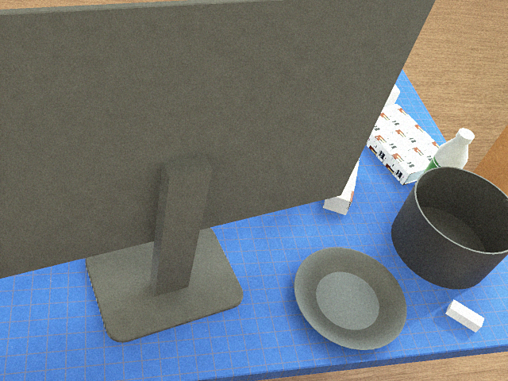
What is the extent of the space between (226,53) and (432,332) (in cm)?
60.2

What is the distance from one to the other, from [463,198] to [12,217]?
0.820 metres

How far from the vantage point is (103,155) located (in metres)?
0.595

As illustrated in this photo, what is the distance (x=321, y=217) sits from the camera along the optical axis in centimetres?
102.0

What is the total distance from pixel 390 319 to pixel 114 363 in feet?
1.446

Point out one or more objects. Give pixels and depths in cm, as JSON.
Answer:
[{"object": "pot", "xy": [457, 218], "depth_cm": 108.6}, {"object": "plate", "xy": [350, 298], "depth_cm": 90.3}]

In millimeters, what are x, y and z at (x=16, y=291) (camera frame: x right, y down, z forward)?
(-353, 150, 797)

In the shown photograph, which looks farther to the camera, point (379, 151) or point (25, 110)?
point (379, 151)

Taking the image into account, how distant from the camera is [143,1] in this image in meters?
2.689

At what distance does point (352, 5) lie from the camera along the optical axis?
589 mm

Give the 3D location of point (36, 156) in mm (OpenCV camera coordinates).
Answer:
(-225, -35, 556)

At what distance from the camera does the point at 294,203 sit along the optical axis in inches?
33.53

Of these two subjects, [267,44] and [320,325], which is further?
[320,325]

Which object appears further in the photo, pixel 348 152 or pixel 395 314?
pixel 395 314

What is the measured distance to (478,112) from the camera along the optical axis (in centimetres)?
262.7

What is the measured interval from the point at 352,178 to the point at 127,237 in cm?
49.4

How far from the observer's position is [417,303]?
3.051 ft

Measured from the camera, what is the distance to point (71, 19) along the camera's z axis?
46.1 centimetres
